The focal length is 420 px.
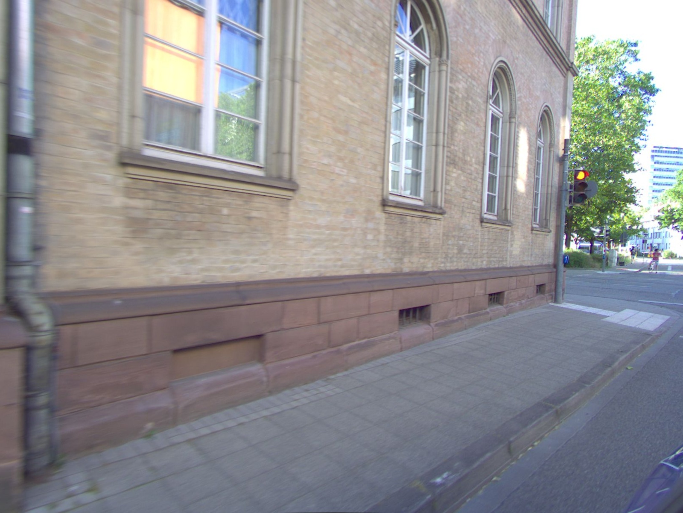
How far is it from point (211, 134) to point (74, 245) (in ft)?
4.98

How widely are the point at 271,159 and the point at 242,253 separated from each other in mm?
912

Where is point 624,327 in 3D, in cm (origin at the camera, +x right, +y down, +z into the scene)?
(506, 122, 767)

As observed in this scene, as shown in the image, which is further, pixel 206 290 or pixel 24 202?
pixel 206 290

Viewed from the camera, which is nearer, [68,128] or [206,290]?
[68,128]

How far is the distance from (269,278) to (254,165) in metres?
0.98

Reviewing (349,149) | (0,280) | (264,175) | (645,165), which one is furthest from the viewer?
(645,165)

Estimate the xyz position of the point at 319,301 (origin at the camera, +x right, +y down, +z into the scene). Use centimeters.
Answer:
(-21, 41, 410)

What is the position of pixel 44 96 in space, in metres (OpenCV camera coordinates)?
(-1.69, -0.87, 2.36)

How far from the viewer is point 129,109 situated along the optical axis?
2705mm

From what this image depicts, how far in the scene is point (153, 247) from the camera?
114 inches

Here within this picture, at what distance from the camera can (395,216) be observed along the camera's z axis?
5.24 metres

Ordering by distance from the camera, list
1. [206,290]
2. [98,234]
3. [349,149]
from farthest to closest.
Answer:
1. [349,149]
2. [206,290]
3. [98,234]

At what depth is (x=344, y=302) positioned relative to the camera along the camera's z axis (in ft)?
14.4

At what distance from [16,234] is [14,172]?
1.02 ft

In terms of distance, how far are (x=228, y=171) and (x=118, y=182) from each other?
83 cm

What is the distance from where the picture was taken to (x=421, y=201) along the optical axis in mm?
6090

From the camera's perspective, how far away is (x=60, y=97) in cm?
242

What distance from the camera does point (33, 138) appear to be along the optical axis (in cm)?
231

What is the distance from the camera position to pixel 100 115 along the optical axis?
2.59 m

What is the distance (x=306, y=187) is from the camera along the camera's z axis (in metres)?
4.00

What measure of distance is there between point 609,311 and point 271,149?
9.30 metres

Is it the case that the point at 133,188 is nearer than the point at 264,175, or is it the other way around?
the point at 133,188
